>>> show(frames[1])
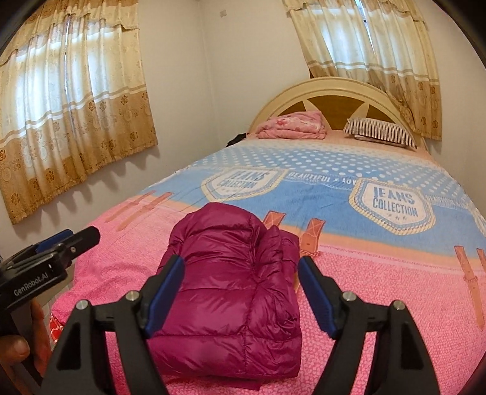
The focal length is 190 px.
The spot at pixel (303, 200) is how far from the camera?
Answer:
56.0 cm
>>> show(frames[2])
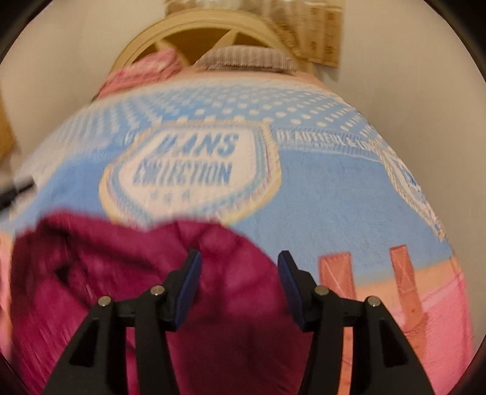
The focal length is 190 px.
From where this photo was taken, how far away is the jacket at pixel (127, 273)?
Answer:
16.3 cm
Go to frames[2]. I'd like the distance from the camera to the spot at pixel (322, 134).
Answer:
38.4 cm
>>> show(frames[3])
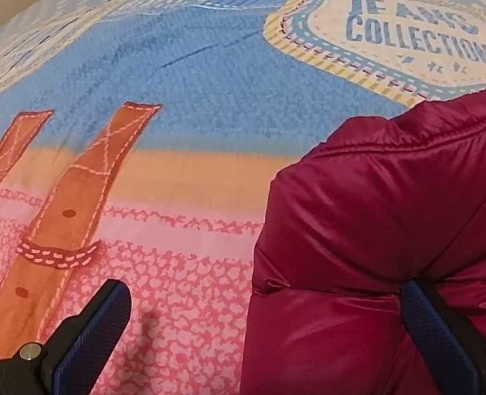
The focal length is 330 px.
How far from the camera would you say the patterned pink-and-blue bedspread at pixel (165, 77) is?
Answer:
25.8 cm
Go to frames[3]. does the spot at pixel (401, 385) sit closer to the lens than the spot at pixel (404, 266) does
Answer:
yes
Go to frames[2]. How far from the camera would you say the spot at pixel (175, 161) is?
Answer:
31.5 cm
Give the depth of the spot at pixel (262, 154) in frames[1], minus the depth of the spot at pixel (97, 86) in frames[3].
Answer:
82.4 cm
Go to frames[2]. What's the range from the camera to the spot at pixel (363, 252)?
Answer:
19.7 cm
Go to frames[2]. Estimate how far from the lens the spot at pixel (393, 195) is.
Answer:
26.1 cm
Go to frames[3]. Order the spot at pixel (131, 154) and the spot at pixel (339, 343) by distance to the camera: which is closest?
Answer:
the spot at pixel (339, 343)
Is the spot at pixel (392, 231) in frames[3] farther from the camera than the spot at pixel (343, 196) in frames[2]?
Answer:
no
